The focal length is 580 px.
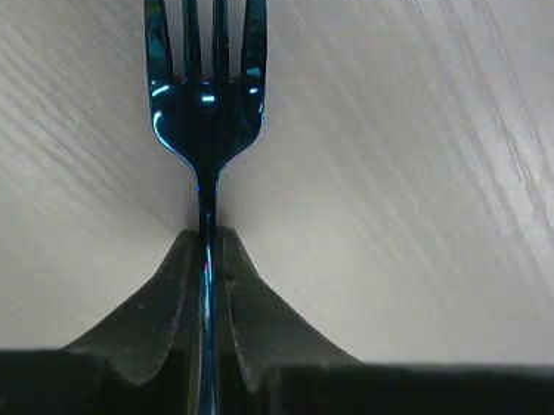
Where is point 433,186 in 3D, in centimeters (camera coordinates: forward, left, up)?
(14.9, -3.9, 0.5)

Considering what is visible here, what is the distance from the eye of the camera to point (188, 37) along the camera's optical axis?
4.33 inches

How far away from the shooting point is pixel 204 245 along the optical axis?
0.133 meters

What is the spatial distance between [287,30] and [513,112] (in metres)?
0.057

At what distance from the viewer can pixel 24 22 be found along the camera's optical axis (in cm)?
10.6

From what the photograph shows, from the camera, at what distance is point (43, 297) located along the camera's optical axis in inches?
6.33

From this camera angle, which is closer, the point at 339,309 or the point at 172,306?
the point at 172,306

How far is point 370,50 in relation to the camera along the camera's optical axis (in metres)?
0.120

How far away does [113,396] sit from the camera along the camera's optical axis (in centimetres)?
3.6

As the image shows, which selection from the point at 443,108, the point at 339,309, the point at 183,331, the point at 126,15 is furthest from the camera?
the point at 339,309

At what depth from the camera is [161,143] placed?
0.130m

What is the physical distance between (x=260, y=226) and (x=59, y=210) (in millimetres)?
51

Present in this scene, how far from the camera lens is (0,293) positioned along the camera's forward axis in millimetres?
158

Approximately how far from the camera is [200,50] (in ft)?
0.370

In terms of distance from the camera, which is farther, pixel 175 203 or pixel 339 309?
pixel 339 309

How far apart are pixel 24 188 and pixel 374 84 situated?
8.5 centimetres

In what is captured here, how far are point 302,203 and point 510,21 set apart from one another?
6.2 cm

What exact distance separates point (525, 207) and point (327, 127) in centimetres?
6.1

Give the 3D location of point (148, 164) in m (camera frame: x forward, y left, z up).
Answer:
(0.133, 0.030, 0.010)

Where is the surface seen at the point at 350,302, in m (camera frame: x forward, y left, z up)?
(0.177, -0.021, -0.028)

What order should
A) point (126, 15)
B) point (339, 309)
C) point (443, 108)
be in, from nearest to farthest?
1. point (126, 15)
2. point (443, 108)
3. point (339, 309)

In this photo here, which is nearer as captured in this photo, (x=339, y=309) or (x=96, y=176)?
(x=96, y=176)

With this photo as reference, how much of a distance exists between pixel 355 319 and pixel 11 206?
0.106 metres
